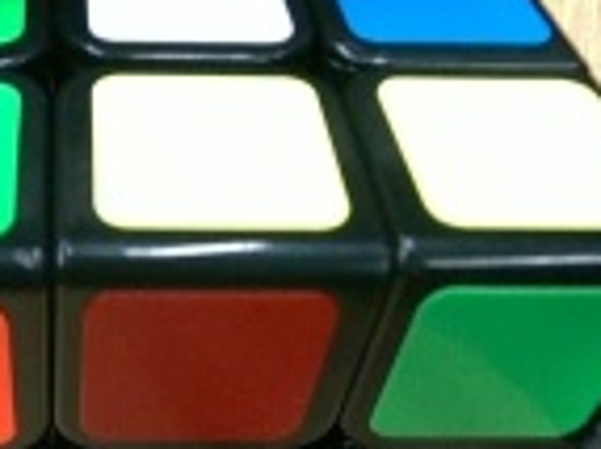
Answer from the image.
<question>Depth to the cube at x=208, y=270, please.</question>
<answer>5.3 centimeters</answer>
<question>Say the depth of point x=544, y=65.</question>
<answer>7.1 centimeters</answer>
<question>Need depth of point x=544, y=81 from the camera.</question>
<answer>6.9 centimeters</answer>
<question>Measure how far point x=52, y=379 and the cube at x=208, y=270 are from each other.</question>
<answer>1.3 centimeters</answer>
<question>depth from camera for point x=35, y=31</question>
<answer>6.4 centimeters</answer>
